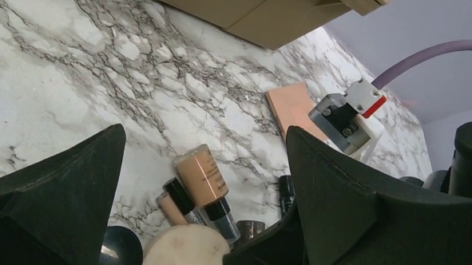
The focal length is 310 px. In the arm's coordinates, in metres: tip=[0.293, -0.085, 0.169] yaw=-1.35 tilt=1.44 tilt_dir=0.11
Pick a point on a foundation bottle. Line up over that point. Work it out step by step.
Foundation bottle: at (197, 168)
Going straight down, the gripper lands at: (87, 191)
Gap right in the picture ≈ 0.089 m
Gap up in the picture ≈ 0.030 m
Picture right, in the arm's axes = (cos(yaw), sin(yaw)) = (cos(-1.35), sin(-1.35)) = (0.219, -0.976)
Picture up, in the arm's axes = (-sin(yaw), cos(yaw)) = (0.976, 0.219)
Move = gap right × picture right + gap up × picture up = 0.089 × (0.219, -0.976) + 0.030 × (0.976, 0.219) = (0.049, -0.080) m
Goal = tip + move = (0.293, -0.085) + (0.049, -0.080) = (0.342, -0.165) m
Length of the move = √(0.049² + (-0.080)²) = 0.094 m
Lined up to begin with (within 0.02 m)? 0.094 ≥ 0.02, so no
